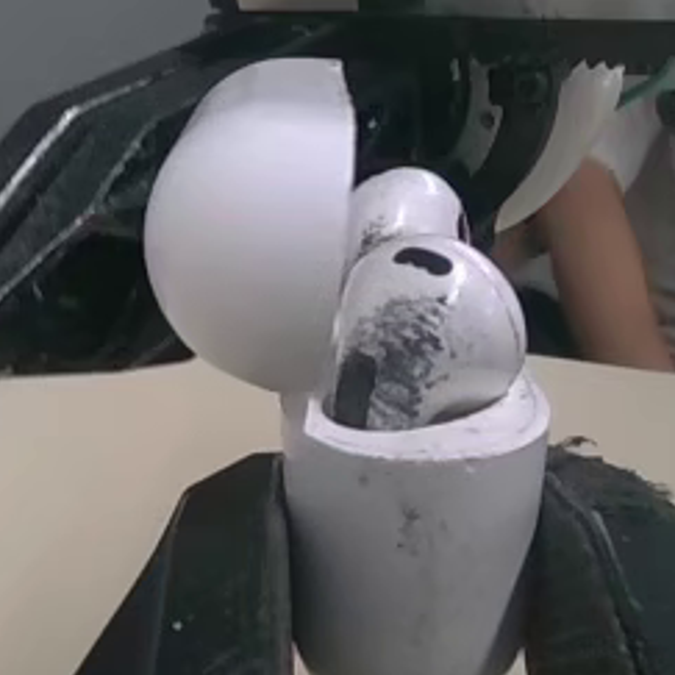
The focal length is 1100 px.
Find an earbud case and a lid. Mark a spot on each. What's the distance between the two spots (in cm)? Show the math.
Earbud case: at (404, 609), depth ≈ 8.1 cm
Lid: at (245, 226), depth ≈ 8.1 cm
Gap across the image ≈ 3.1 cm
Depth gap = 8.1 - 8.1 = 0.0 cm
Total distance = sqrt(gap across the image^2 + depth gap^2) = sqrt(3.1^2 + 0.0^2) = 3.1 cm
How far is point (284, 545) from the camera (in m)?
0.080
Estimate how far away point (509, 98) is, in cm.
16.3
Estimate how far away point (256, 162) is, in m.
0.084
